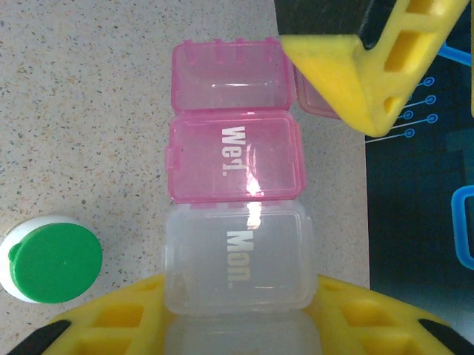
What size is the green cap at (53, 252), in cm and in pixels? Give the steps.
True size ≈ 3.9 cm
Edges: (49, 224), (62, 301)
Apparent size = √((62 - 49)² + (301 - 224)²) = 78 px
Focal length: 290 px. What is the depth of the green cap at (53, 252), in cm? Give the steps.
Distance from the camera = focal length · true size / apparent size = 290 · 3.9 / 78 = 14.5 cm
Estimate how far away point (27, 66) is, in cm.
23.6
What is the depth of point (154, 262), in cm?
28.6
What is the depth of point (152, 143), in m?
0.299
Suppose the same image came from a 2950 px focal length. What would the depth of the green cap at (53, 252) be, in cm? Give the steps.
Distance from the camera = focal length · true size / apparent size = 2950 · 3.9 / 78 = 147.5 cm
